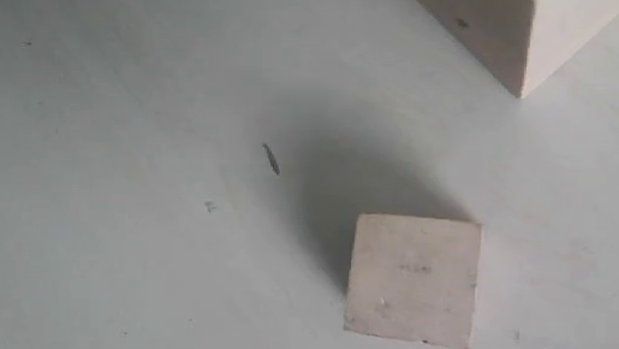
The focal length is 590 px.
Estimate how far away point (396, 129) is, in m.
0.228
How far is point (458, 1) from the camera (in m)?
0.193
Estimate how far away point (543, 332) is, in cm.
20.9
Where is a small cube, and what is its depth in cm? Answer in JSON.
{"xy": [412, 284], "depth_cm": 18.1}
